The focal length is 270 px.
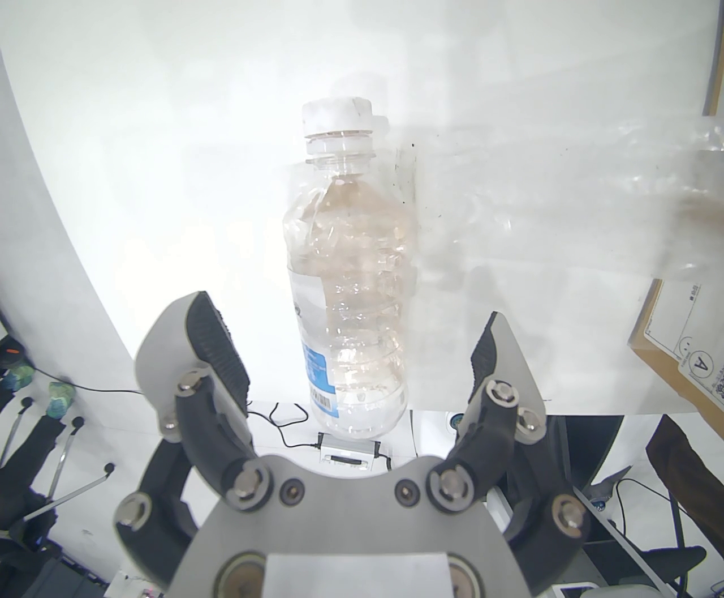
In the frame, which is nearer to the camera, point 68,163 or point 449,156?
point 449,156

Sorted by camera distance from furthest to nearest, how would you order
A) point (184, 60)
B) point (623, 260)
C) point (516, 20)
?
point (623, 260)
point (184, 60)
point (516, 20)

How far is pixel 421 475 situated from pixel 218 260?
0.182m

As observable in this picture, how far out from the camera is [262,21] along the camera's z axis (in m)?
0.121

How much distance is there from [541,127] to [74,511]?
3529 millimetres

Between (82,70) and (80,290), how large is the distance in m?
1.262

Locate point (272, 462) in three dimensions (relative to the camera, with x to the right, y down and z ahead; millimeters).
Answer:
(-19, 39, 64)

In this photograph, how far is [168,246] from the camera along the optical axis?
18.8cm

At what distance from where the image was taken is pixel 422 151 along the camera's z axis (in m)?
0.143

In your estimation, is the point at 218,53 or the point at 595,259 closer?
the point at 218,53

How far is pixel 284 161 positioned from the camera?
0.153 meters

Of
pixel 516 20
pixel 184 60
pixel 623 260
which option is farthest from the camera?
pixel 623 260

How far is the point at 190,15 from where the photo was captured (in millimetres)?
121

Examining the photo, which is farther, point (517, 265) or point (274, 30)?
point (517, 265)

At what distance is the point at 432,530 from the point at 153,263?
230mm

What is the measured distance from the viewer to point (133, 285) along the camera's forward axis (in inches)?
8.19

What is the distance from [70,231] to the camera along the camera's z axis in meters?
0.191

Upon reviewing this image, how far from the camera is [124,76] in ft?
0.450

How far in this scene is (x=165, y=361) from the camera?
3.35 inches

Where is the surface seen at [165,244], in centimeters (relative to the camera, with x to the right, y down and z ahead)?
(-13.2, -4.0, 18.7)

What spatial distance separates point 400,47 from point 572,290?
173mm

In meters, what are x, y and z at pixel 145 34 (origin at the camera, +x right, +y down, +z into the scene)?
(-0.109, -0.140, 0.126)

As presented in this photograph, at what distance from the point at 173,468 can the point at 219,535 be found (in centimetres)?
2.7
